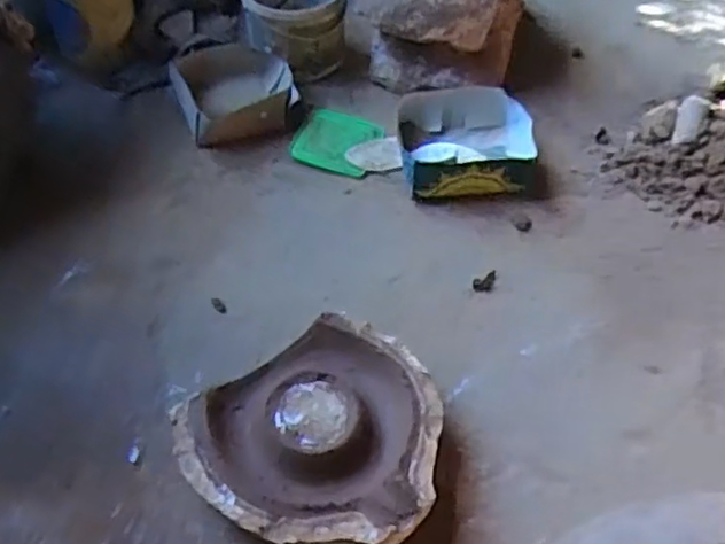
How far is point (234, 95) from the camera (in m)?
1.230
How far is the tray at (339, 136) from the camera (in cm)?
121.7
